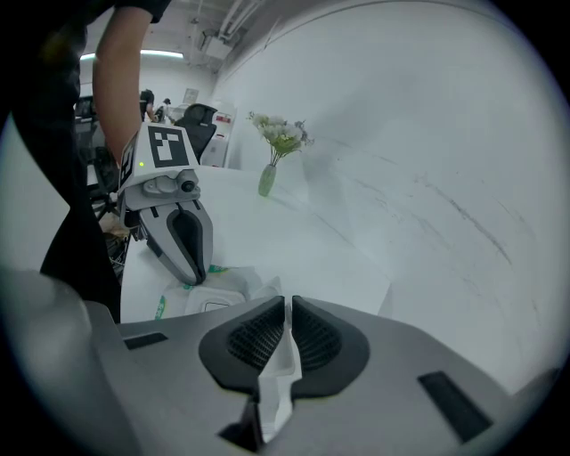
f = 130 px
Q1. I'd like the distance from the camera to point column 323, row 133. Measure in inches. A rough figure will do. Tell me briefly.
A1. The depth of point column 323, row 133 is 22 in.

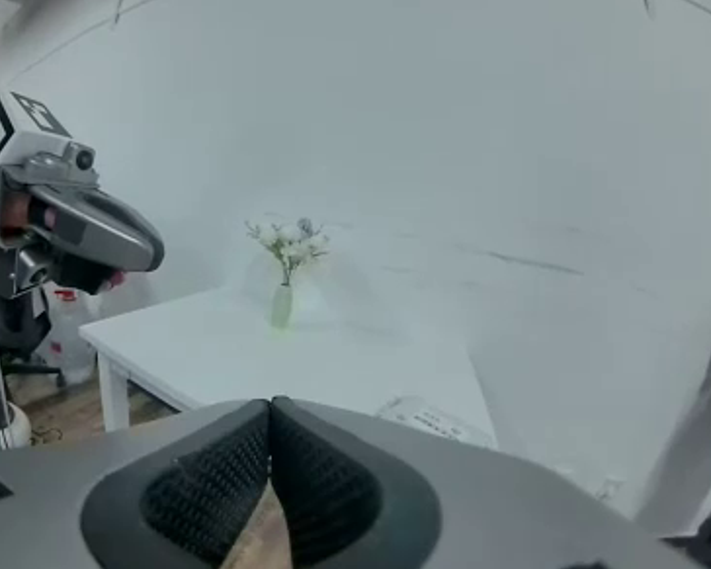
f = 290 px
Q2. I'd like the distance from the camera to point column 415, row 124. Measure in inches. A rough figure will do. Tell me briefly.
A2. The depth of point column 415, row 124 is 37 in.

